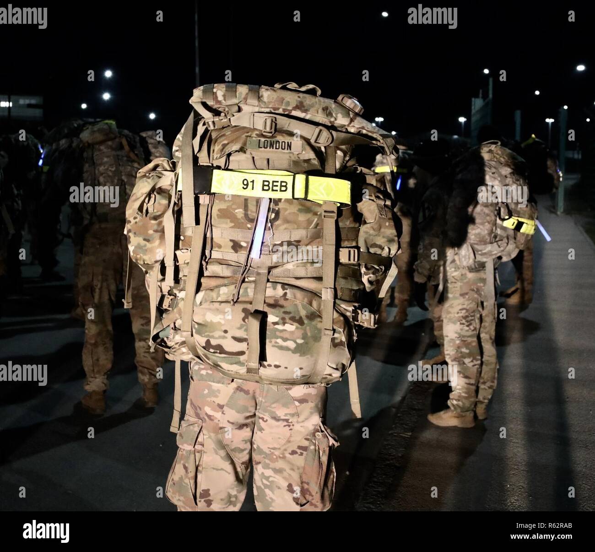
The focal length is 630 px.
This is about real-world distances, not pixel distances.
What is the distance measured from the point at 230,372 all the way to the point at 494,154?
115 inches

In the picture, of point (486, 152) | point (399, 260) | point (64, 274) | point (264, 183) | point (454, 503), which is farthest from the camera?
point (64, 274)

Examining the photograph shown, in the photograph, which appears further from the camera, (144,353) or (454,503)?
(144,353)

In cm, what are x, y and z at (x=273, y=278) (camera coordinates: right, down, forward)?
(-9, 1, 243)

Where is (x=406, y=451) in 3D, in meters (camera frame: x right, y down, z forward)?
(0.73, 1.18, 4.25)

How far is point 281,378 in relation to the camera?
2412 millimetres

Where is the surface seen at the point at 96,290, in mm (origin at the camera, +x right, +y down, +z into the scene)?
(-1520, 113, 4781)

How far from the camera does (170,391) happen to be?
523cm

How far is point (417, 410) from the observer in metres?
5.00

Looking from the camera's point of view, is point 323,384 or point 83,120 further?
point 83,120

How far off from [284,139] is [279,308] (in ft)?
2.13

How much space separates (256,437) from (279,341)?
0.51 m

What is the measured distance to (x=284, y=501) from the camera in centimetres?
263

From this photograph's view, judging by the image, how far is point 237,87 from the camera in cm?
244

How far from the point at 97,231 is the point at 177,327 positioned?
2502mm

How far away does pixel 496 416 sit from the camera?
4875 millimetres

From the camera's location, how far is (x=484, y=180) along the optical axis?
4.43 metres

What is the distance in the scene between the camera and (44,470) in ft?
12.8

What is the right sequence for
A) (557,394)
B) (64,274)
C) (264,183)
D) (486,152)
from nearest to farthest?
(264,183) → (486,152) → (557,394) → (64,274)

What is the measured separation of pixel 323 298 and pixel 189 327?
1.76 feet

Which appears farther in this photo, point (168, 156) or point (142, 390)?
point (168, 156)

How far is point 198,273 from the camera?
2.44 m
